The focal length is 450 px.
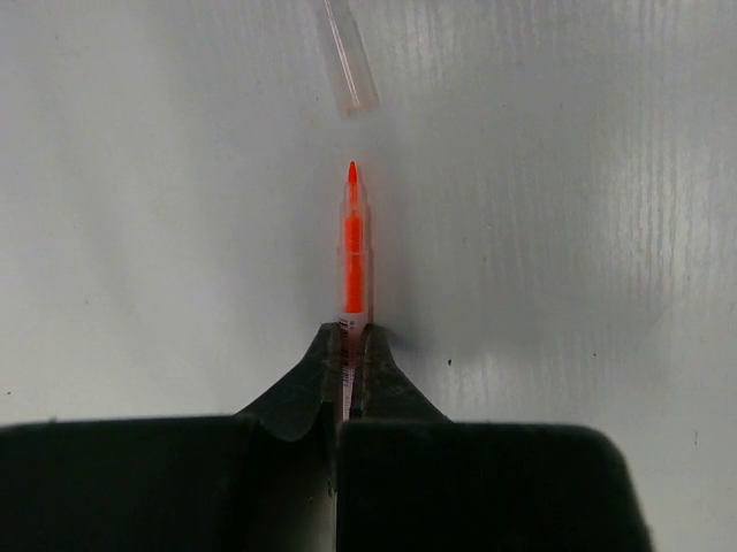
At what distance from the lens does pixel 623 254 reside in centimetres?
12.4

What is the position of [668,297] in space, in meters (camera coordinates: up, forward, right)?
(-0.004, 0.125, 0.083)

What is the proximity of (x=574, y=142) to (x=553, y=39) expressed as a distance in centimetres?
2.6

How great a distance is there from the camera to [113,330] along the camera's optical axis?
172 mm

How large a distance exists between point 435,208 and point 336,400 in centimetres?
6.8

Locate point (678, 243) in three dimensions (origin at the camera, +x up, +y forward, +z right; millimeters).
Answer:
(11, 120, 82)

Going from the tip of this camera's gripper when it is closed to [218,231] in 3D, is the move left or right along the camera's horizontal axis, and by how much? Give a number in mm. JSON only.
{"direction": "left", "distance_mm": 45}

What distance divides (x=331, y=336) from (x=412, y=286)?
0.031 meters

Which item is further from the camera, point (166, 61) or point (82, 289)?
point (82, 289)

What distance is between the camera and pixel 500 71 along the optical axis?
0.115 metres

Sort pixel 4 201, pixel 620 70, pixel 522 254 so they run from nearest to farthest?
pixel 620 70, pixel 522 254, pixel 4 201

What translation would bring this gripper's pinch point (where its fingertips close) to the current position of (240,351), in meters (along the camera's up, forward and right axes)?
(-0.009, 0.013, -0.042)

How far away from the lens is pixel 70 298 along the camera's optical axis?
0.561 ft

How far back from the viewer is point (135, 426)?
1.33 inches

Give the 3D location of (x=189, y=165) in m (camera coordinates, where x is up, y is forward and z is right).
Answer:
(0.037, 0.142, -0.058)

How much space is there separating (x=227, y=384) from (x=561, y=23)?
0.509 feet

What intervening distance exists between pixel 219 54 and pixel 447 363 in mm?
116

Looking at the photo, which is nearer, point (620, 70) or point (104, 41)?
point (620, 70)

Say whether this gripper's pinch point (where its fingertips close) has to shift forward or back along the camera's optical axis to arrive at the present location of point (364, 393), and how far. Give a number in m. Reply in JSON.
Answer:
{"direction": "back", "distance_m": 0.062}

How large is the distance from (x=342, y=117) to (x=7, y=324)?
0.543 feet

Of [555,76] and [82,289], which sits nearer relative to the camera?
[555,76]

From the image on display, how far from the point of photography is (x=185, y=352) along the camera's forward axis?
0.168 meters

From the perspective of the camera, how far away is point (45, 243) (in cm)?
16.5

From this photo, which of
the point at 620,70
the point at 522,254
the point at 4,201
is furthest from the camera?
the point at 4,201

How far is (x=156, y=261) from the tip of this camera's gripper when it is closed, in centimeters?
7.4

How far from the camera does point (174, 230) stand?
5.95 inches

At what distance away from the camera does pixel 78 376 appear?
0.605ft
